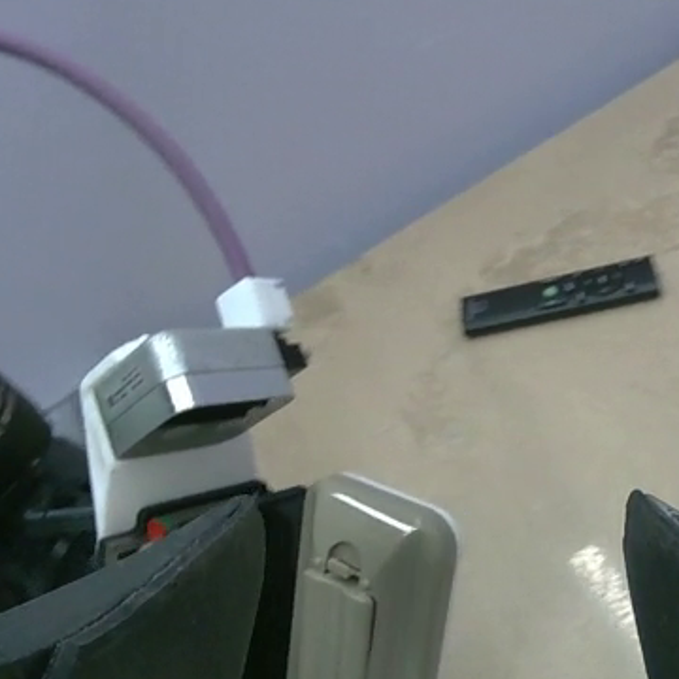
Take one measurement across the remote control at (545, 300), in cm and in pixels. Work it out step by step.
Physical size ~ 14.6 cm
Opposite edges: (463, 318), (655, 276)
Apparent size = sqrt((655 - 463)**2 + (318 - 276)**2) = 197 px
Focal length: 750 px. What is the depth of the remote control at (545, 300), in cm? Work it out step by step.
Depth = focal length * physical size / apparent size = 750 * 14.6 / 197 = 55.6 cm
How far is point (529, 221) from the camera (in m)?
0.642
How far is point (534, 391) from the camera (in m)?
0.535
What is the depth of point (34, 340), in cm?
62.3
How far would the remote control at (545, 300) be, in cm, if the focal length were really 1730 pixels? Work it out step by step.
Depth = focal length * physical size / apparent size = 1730 * 14.6 / 197 = 128.2 cm
